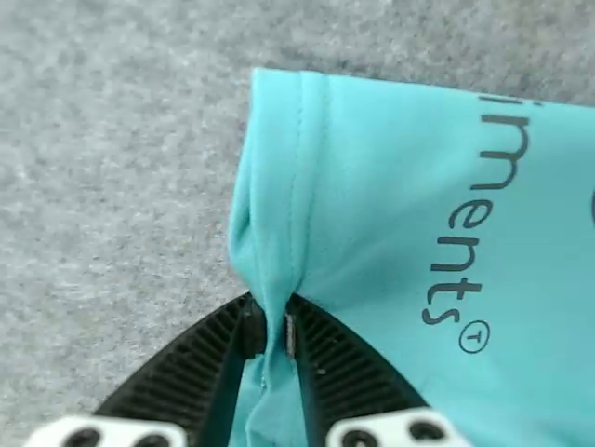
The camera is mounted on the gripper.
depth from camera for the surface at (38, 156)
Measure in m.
0.122
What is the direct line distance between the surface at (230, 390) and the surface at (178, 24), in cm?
9.0
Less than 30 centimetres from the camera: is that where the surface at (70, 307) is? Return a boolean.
True
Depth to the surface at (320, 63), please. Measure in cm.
11.1
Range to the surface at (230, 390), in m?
0.095
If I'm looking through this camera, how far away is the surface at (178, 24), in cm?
10.8
